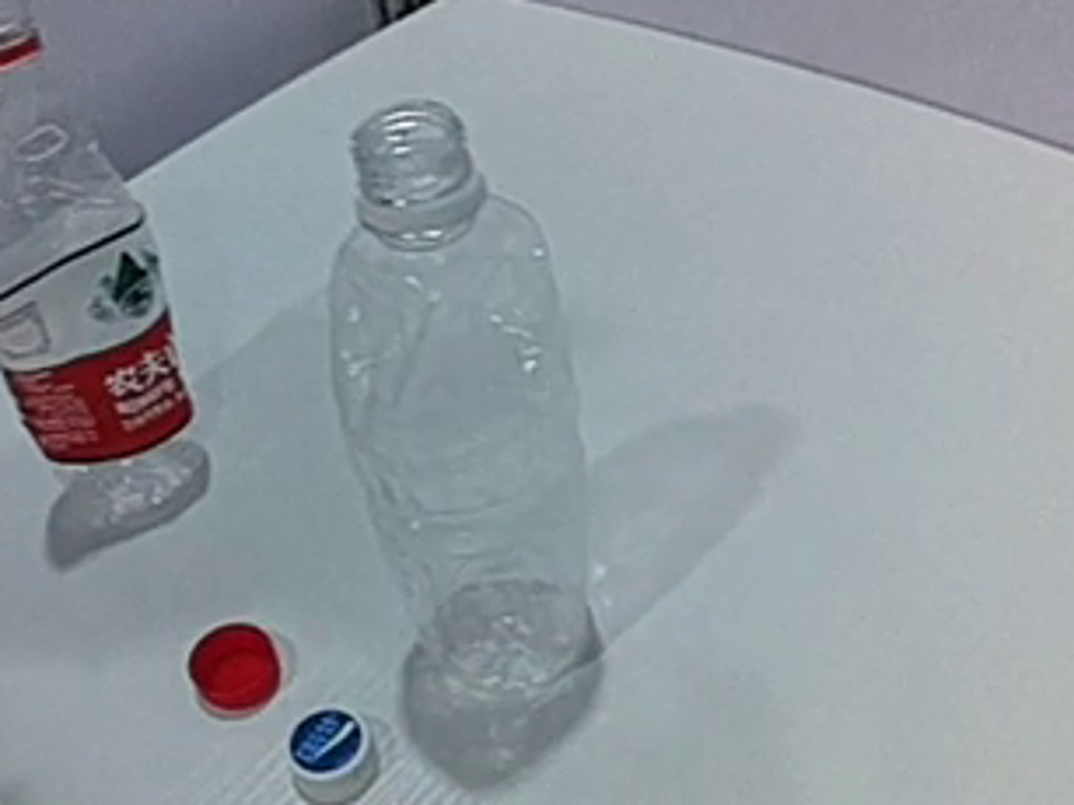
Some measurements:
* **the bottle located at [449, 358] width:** 7 centimeters.
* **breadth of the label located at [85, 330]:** 7 centimeters.
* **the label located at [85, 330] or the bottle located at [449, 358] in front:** The bottle.
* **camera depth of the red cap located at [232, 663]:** 43 centimeters.
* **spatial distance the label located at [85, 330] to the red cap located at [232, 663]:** 14 centimeters.
